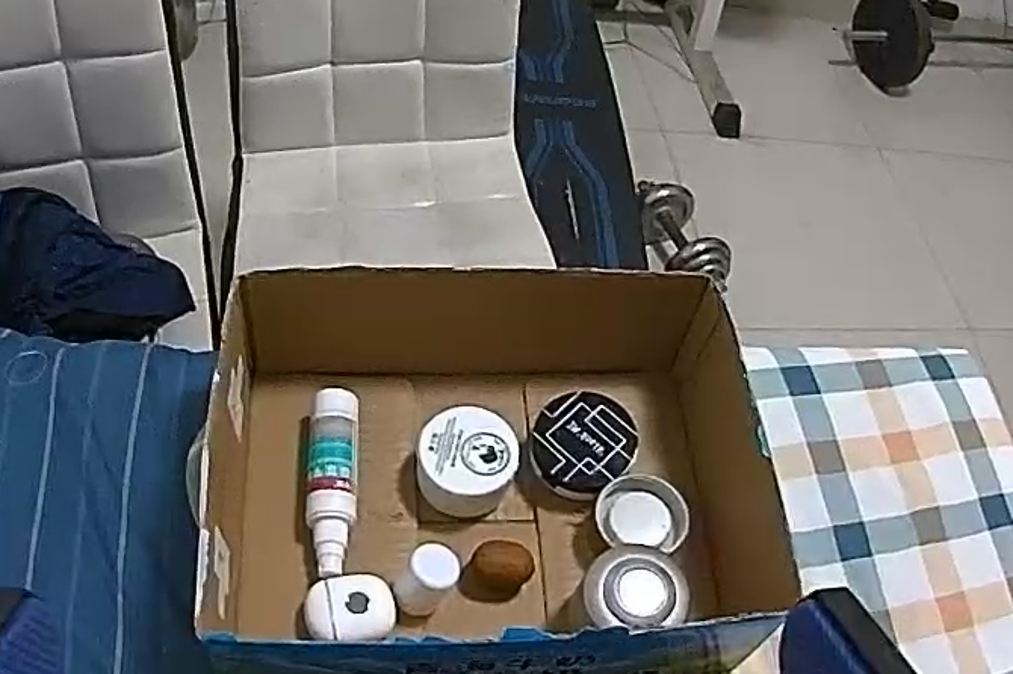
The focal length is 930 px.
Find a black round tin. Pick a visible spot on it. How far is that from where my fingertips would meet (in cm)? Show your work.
Where the fingertips would meet: pixel (413, 569), depth ≈ 13.1 cm
Black round tin: pixel (585, 445), depth ≈ 63.0 cm
Ahead = object depth - fingertip depth = 63.0 - 13.1 = 49.9 cm
Right of the fingertips ≈ 11.8 cm
Down from the fingertips ≈ 4.6 cm
Total distance = sqrt(ahead^2 + right^2 + down^2) = sqrt(49.9^2 + 11.8^2 + 4.6^2) = 51.5 cm
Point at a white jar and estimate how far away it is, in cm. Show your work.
Location: (467, 460)
Edge pixels: (467, 405), (467, 519)
Size in the image = 519 - 405 = 114 px
Real size ≈ 7.7 cm
Distance = focal length * real size / size in the image = 930 * 7.7 / 114 = 62.8 cm
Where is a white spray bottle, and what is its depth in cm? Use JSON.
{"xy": [331, 475], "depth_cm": 60.5}
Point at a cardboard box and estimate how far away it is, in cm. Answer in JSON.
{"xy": [759, 467], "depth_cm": 54.5}
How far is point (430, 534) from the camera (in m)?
0.617
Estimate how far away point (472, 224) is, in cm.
125.1
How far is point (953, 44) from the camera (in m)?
2.502
